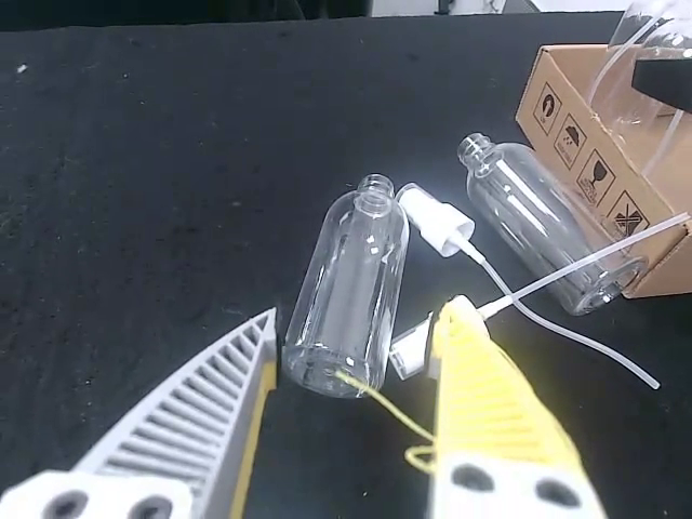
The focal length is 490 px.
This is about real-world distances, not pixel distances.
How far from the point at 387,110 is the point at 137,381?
26.0cm

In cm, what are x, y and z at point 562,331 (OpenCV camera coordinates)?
(11.4, 3.9, 24.4)

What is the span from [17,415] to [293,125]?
0.24 m

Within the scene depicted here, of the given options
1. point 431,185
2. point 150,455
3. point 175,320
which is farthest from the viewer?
point 431,185

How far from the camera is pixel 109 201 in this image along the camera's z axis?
11.89 inches

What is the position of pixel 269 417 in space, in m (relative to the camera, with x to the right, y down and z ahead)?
(-0.027, 0.072, 0.214)

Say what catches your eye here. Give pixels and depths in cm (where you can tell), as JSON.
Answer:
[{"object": "yellow thread", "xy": [396, 413]}, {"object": "box wall", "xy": [596, 162], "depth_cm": 27.6}]

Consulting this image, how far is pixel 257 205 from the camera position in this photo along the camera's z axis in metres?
0.30

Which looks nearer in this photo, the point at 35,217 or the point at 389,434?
the point at 389,434

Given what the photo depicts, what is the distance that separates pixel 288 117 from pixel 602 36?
32.1 centimetres

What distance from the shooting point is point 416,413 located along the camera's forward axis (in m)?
0.21

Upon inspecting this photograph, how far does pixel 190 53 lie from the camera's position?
1.400 feet

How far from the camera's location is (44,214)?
0.29 meters

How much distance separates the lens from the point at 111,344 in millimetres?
236

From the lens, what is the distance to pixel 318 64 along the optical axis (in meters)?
0.42

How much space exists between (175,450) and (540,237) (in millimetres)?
219

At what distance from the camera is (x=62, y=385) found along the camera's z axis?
0.727ft

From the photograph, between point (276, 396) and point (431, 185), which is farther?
point (431, 185)
